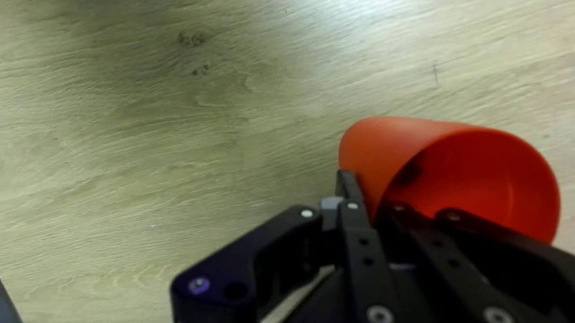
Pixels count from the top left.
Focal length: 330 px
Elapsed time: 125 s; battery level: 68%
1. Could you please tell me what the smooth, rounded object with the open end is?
It appears to be a cup lying on its side.
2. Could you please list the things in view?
Orange-red cup, black gripper, wood-grained surface.
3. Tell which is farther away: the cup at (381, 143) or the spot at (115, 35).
spot at (115, 35)
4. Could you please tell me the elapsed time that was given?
The elapsed time given is 125 s.
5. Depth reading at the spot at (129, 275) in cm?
37.1
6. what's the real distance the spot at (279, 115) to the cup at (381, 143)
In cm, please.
14.6
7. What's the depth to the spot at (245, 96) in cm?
29.3
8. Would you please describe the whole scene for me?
A black robotic gripper reaches in from the bottom of the view and is at the near side of an orange-red cup. The cup is tipped over with its open end facing the lower right. The surface beneath is pale and wood-grained, with a few dark knots and a bright reflection near the top.
